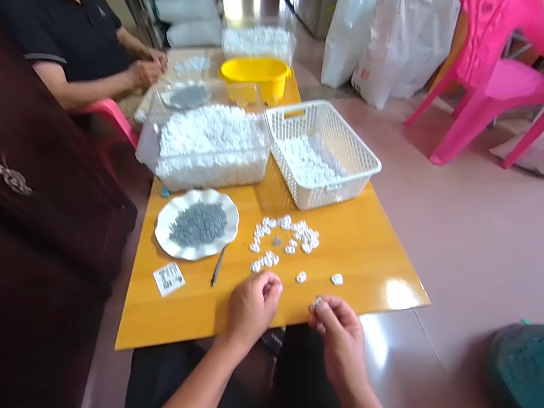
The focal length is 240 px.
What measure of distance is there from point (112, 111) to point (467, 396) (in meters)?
1.60

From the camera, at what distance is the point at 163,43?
2.29 m

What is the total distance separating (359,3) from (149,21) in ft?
5.71

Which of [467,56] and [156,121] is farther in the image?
[467,56]

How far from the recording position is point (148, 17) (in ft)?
6.65

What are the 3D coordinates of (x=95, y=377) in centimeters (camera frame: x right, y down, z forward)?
(-59.9, 58.9, 79.6)

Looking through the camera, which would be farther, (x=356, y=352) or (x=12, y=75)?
(x=12, y=75)

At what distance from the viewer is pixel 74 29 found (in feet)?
2.70

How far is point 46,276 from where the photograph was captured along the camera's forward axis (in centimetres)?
76.3

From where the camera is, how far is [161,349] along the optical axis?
18.51 inches

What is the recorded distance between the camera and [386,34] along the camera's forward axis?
1.51m

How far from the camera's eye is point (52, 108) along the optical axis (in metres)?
0.70

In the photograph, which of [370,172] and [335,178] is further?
[335,178]

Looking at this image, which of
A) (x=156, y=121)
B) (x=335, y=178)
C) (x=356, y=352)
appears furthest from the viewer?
(x=156, y=121)

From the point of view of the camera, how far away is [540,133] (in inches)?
46.04

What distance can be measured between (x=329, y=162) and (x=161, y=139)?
0.47m

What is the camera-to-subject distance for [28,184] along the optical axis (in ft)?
1.97

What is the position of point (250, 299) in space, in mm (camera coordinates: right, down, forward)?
(-36, 158, 389)

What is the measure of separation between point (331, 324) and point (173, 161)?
0.49m

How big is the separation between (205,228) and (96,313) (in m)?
0.68

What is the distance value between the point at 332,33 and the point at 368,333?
2.03 metres

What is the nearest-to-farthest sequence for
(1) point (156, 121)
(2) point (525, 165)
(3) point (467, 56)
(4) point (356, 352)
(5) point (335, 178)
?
(4) point (356, 352)
(5) point (335, 178)
(1) point (156, 121)
(3) point (467, 56)
(2) point (525, 165)

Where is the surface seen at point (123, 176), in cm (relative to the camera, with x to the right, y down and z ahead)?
(-72.9, -13.5, 115.8)
